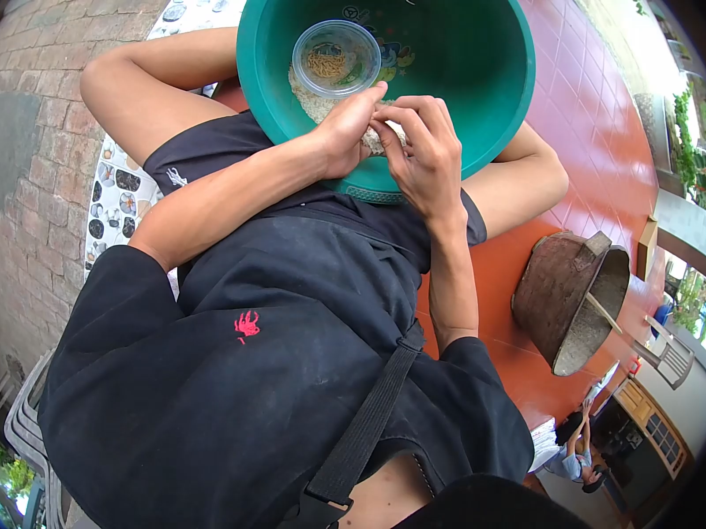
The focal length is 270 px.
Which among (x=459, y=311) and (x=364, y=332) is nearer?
(x=364, y=332)

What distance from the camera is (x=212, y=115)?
0.907 ft

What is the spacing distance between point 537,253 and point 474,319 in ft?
1.16

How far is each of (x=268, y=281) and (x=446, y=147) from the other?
0.695ft

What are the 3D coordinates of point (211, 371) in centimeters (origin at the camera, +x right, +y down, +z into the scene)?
(-8.7, 6.8, 14.4)

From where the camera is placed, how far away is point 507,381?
2.770 ft

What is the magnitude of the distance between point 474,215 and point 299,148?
0.27 metres

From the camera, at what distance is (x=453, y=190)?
258 mm

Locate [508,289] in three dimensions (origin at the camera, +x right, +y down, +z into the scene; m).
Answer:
(0.399, 0.064, 0.610)

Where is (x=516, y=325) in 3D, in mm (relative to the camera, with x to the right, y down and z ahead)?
(463, 168, 650)

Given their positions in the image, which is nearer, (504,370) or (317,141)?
(317,141)

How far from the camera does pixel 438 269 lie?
342 mm

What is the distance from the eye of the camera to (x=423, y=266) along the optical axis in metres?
0.38

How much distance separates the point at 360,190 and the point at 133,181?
54.7 cm

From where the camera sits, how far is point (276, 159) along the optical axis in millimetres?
235

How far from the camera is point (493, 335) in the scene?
2.199 ft

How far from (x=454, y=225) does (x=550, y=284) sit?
403 millimetres

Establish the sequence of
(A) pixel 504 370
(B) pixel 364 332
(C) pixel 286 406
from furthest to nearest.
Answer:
(A) pixel 504 370, (B) pixel 364 332, (C) pixel 286 406

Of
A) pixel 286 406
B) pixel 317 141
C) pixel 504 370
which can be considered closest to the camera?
pixel 286 406

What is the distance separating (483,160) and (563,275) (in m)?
0.36

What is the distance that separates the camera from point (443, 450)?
0.558 feet

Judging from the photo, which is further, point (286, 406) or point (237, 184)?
point (237, 184)

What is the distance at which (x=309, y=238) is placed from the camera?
27.0 cm
